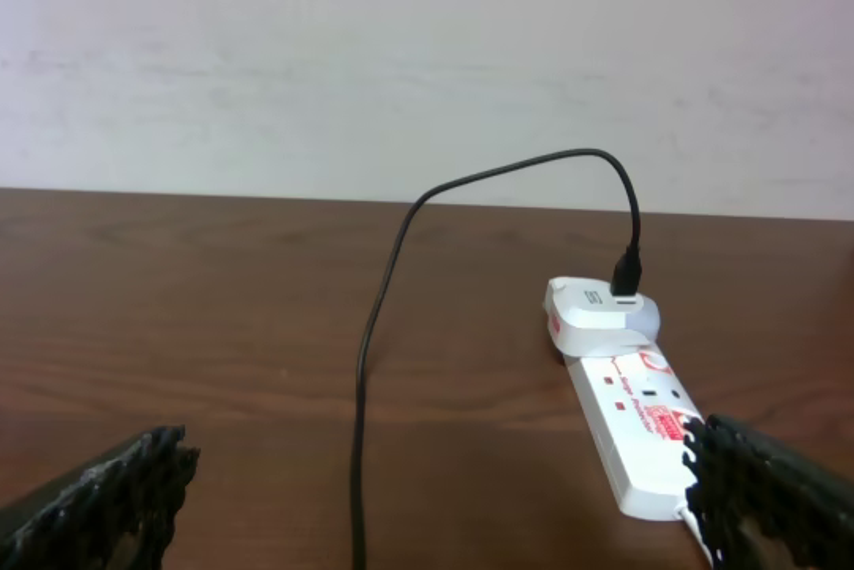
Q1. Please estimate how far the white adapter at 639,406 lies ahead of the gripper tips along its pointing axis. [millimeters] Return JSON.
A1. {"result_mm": 179}

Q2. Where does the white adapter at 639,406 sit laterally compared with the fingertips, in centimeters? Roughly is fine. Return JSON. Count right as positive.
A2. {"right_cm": 13}

